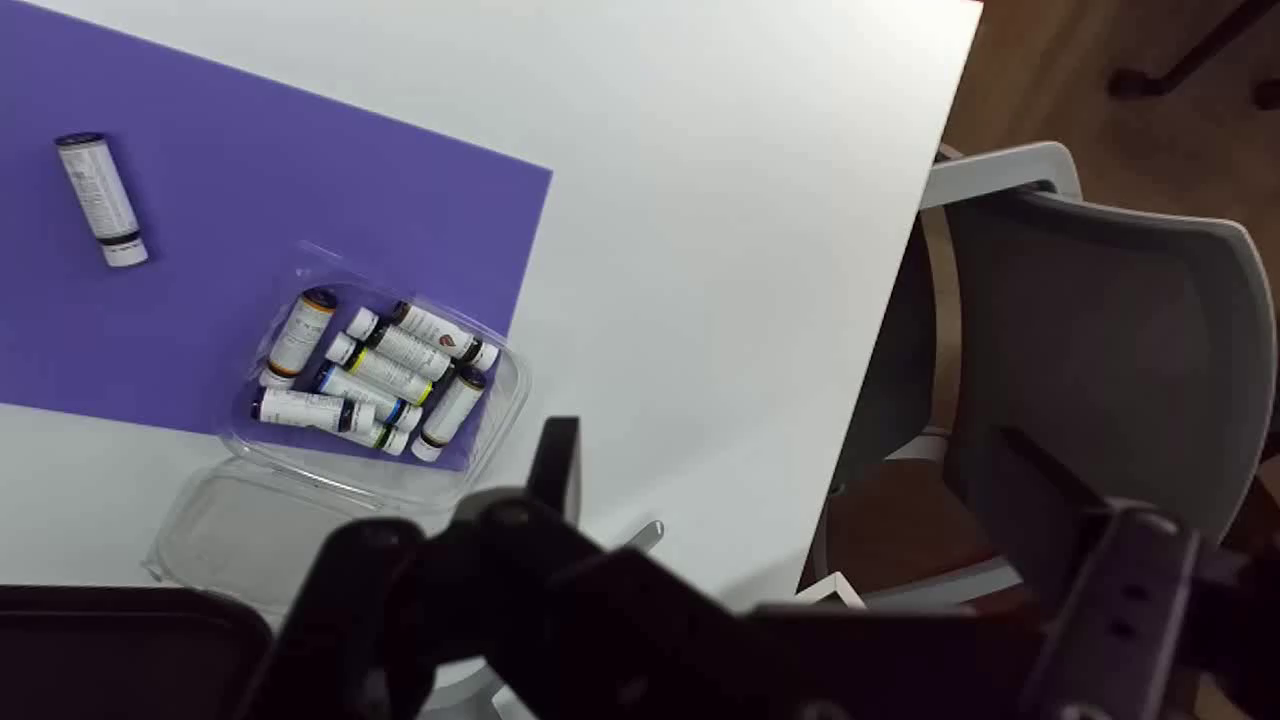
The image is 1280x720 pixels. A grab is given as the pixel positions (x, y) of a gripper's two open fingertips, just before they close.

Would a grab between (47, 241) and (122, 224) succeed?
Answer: No

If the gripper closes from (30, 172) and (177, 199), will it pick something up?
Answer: Yes

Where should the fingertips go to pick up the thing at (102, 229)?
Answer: [[72, 204], [149, 192]]

